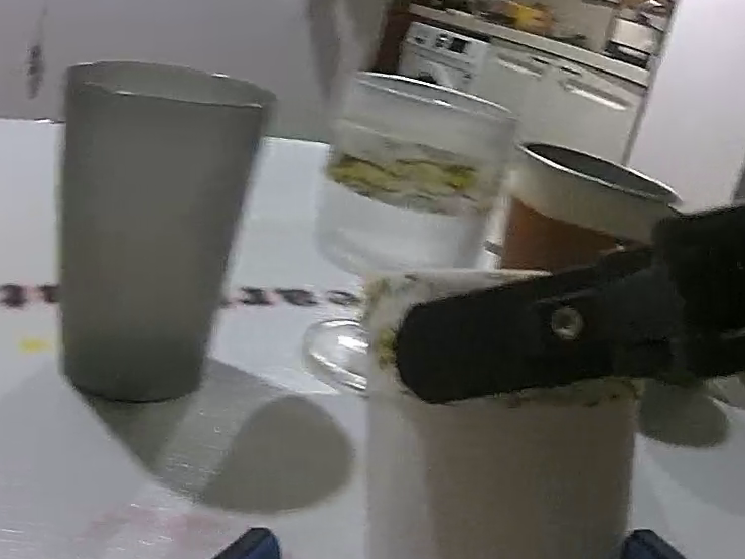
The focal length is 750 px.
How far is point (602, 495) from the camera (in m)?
0.138
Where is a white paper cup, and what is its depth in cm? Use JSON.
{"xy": [500, 504], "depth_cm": 13.2}
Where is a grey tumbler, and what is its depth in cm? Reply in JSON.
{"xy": [159, 149], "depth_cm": 21.0}
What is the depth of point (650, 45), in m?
2.123
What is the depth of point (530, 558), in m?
0.135
